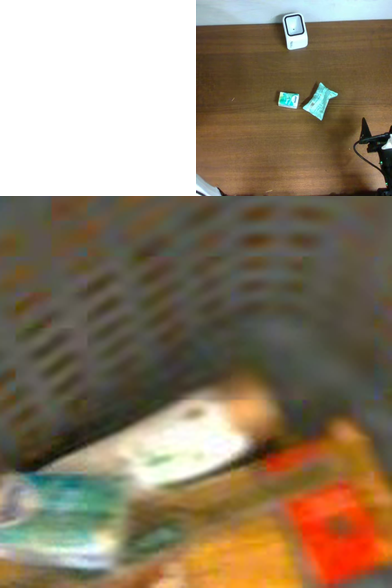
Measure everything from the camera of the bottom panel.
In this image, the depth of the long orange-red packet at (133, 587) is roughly 40.0 cm.
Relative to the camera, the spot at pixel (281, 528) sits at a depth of 42.7 cm.
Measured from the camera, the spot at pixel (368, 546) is 43.7 cm away.
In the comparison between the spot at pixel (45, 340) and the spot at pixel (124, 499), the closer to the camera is the spot at pixel (45, 340).
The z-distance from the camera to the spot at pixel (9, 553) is 40.6 cm.
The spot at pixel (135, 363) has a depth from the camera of 44.5 cm.
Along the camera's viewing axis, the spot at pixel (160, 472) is 44.1 cm out.
